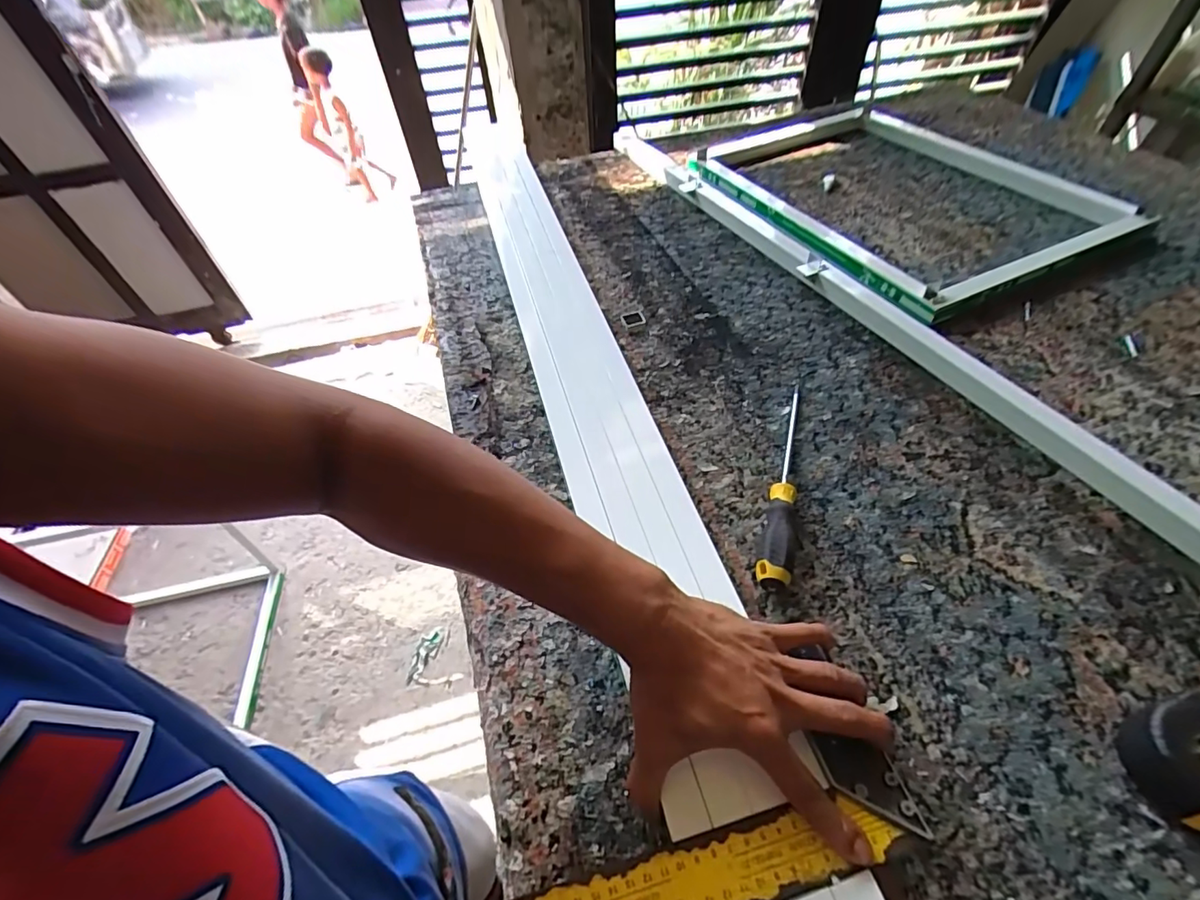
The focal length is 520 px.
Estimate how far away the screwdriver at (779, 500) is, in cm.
48.1
